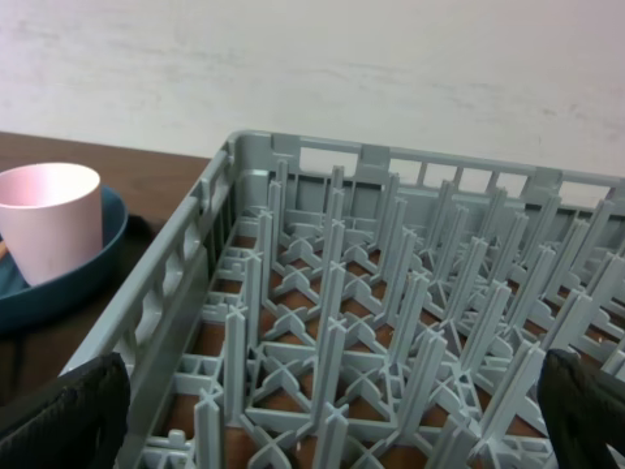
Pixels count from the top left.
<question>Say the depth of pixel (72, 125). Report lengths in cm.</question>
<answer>About 60.4 cm.</answer>
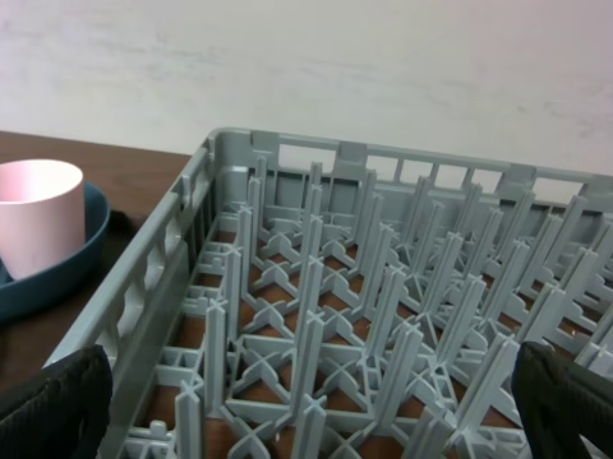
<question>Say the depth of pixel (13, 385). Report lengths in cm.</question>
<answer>About 25.9 cm.</answer>
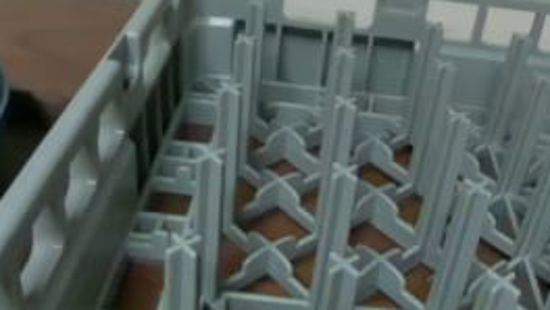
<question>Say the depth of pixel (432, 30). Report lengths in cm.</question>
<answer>About 42.2 cm.</answer>
